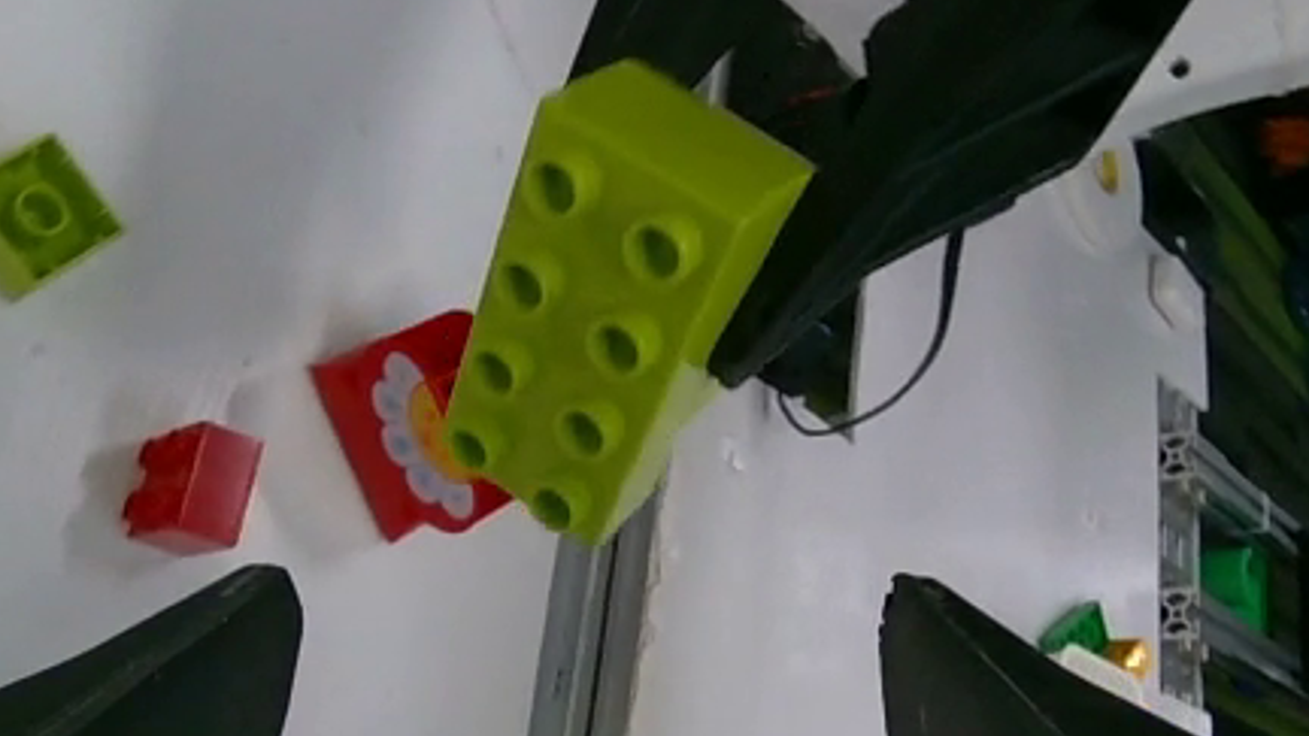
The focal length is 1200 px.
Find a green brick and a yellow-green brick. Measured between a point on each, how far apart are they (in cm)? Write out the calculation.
Green brick: pixel (28, 216), depth: about 31.4 cm
Yellow-green brick: pixel (656, 201), depth: about 14.9 cm
Offset across the image: about 16.4 cm
Depth offset = 31.4 - 14.9 = 16.5 cm
Total distance = sqrt(offset across the image^2 + depth offset^2) = sqrt(16.4^2 + 16.5^2) = 23.3 cm
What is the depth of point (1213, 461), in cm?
90.6
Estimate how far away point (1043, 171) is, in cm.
19.5
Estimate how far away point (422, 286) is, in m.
0.42
